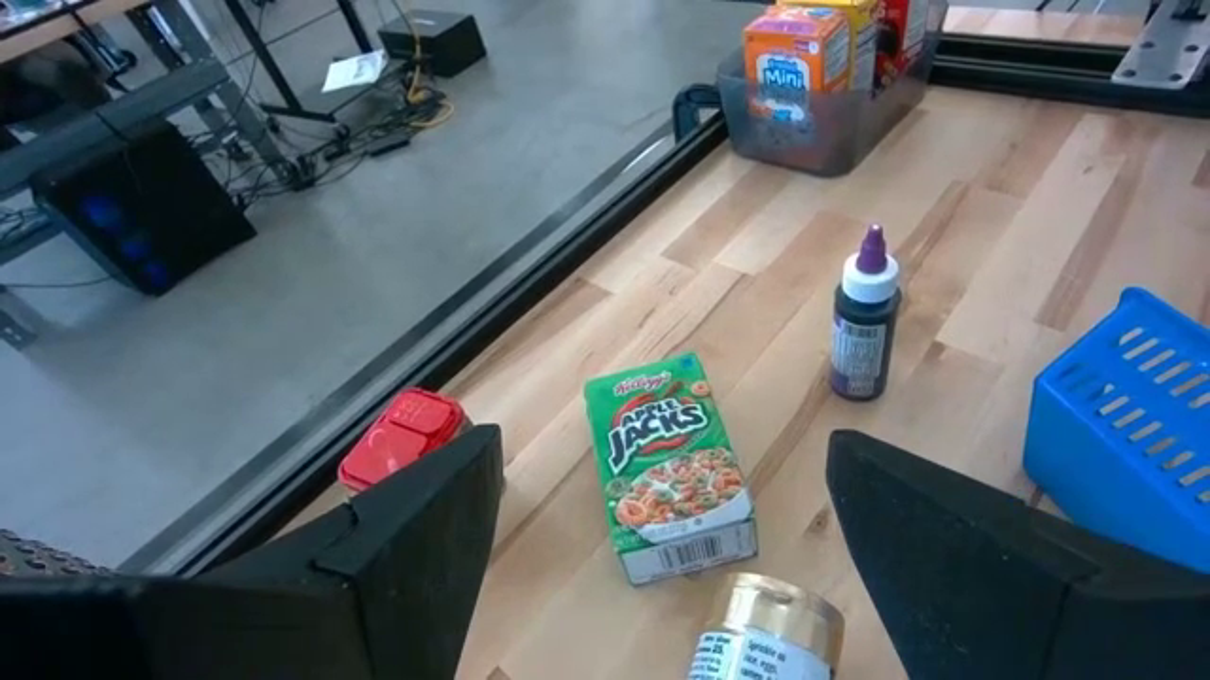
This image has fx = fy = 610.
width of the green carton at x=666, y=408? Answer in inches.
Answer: 2.9 inches.
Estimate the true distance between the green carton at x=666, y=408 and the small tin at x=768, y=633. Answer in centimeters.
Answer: 14.0 centimeters.
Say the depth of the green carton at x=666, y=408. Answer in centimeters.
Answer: 35.7 centimeters.
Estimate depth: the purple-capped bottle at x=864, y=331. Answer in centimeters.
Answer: 33.5 centimeters.
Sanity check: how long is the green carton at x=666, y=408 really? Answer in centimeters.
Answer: 12.3 centimeters.
